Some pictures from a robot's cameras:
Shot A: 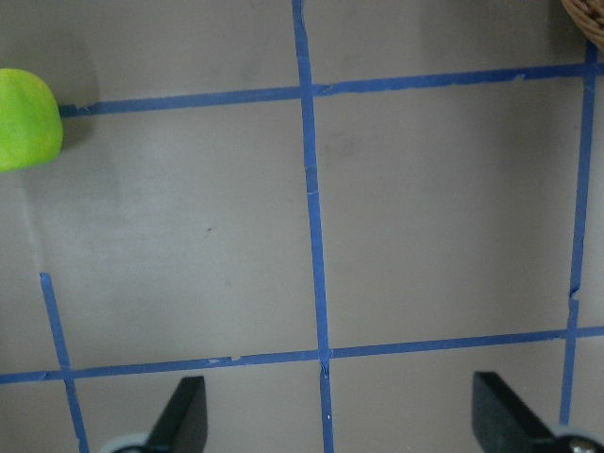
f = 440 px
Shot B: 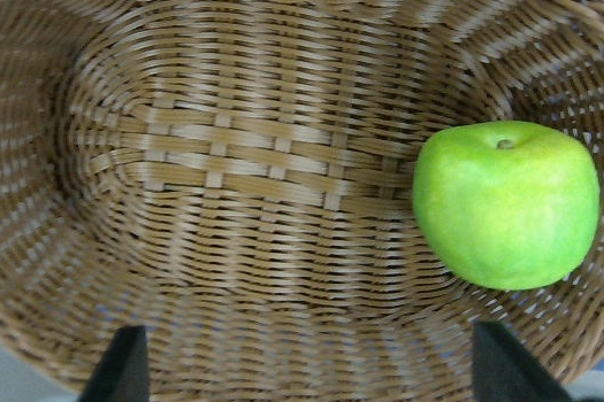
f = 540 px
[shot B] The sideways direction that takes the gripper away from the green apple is left.
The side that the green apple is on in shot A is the left.
